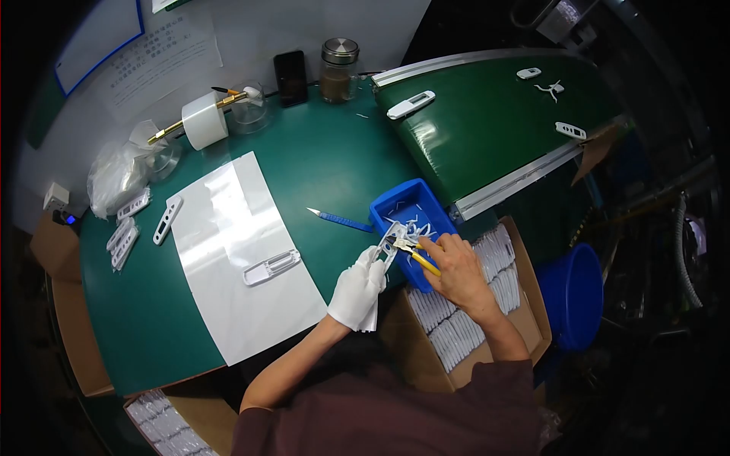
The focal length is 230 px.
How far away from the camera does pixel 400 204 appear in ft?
1.667

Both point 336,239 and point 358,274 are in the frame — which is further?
point 336,239

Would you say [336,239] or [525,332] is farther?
[525,332]

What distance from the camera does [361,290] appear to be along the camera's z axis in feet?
1.042

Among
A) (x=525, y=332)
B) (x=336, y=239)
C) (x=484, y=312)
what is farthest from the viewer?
(x=525, y=332)

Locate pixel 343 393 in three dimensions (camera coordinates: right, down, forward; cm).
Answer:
(-3.7, 22.1, 27.3)

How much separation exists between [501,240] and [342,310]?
537 mm

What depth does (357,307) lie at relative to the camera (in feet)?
1.023

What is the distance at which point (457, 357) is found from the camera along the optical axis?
51.0cm

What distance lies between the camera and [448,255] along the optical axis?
0.331 m

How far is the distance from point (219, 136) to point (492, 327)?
637 mm

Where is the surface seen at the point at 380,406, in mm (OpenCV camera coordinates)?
(14, 216, 239)

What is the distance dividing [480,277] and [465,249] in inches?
1.92

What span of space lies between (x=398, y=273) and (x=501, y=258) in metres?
0.354

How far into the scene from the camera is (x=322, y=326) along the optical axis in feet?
1.021

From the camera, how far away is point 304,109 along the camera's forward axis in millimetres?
541

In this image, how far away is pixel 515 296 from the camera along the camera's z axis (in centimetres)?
59.0

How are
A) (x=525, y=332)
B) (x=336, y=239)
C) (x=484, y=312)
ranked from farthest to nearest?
1. (x=525, y=332)
2. (x=336, y=239)
3. (x=484, y=312)

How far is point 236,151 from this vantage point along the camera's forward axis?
0.458m

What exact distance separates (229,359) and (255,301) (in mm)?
140

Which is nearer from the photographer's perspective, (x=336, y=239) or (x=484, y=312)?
(x=484, y=312)

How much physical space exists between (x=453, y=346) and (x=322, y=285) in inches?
14.04

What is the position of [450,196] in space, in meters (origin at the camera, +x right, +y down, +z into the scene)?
(0.159, -0.079, 0.436)
